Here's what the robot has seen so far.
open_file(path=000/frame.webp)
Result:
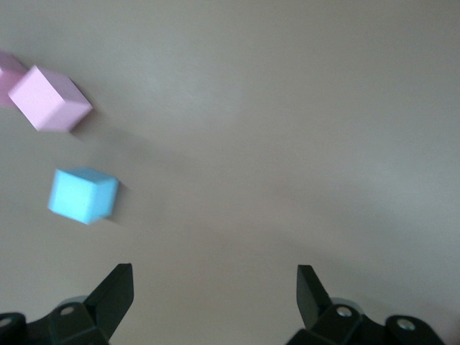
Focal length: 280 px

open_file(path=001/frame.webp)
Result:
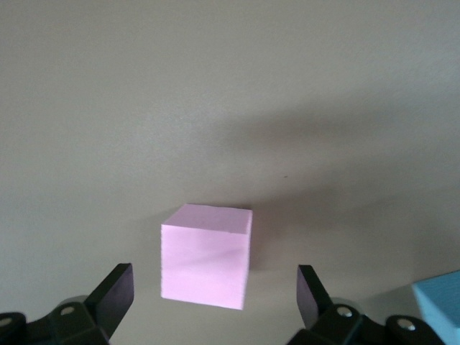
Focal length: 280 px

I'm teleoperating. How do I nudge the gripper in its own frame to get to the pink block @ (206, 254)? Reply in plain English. About 0.3 in to the left, 0.1 in up and 1.5 in forward.
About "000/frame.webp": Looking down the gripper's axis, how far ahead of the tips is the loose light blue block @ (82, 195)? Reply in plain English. Approximately 8.9 in.
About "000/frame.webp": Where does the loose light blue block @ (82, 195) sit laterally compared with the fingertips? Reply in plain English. Something like 7.9 in to the left.
